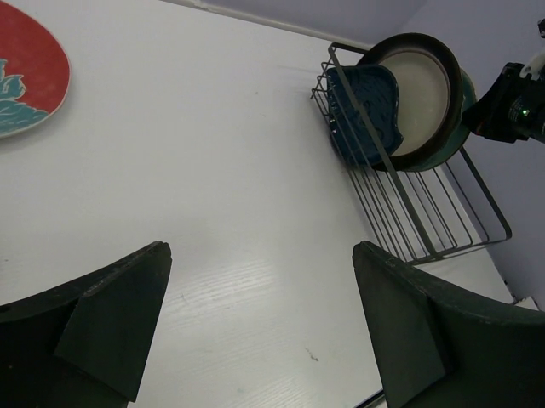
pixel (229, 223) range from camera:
17 inches
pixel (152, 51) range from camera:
20 inches
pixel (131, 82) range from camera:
18 inches
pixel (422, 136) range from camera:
20 inches
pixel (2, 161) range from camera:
13 inches
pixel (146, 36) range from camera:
20 inches
